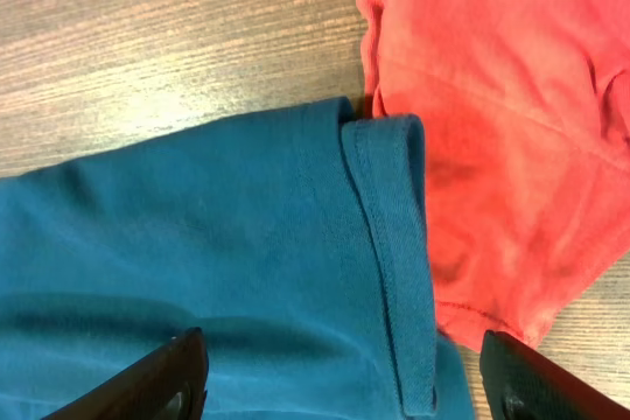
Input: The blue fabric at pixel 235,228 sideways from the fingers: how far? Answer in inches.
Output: About 2.4 in left.
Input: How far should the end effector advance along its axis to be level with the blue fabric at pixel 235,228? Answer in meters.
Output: Close to 0.099 m.
